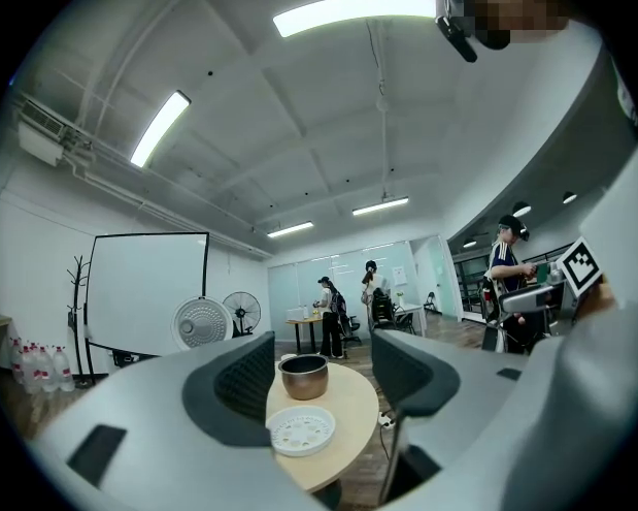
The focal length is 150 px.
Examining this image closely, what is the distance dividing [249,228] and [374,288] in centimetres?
305.9

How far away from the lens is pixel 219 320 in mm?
595

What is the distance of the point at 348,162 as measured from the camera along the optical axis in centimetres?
298.0

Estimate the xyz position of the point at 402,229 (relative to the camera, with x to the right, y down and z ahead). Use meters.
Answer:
(2.298, -0.716, 3.934)

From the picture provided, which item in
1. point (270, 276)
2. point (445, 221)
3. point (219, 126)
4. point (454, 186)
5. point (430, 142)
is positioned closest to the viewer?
point (219, 126)

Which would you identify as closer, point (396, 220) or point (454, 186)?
point (454, 186)

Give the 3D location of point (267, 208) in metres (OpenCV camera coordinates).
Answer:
(-1.474, -1.356, 4.226)

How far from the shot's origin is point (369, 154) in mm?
2774

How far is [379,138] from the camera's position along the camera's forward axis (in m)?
2.413

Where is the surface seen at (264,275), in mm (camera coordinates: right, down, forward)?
(-1823, 653, 5011)

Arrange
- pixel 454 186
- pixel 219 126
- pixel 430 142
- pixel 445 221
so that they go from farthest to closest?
pixel 445 221 > pixel 454 186 > pixel 430 142 > pixel 219 126

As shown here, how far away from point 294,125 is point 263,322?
489.8 cm

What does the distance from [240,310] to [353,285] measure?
9.043ft

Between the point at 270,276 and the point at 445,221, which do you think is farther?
the point at 270,276

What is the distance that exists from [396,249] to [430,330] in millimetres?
2211

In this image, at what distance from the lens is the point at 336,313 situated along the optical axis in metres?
2.856

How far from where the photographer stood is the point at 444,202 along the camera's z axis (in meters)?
3.278

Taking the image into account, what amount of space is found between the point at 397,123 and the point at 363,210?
177.9cm

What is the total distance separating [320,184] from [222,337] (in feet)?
12.054

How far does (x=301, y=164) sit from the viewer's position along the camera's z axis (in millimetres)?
2952

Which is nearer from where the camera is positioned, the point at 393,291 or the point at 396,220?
the point at 393,291

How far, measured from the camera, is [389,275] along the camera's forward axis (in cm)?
376.0

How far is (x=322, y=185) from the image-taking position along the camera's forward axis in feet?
11.836
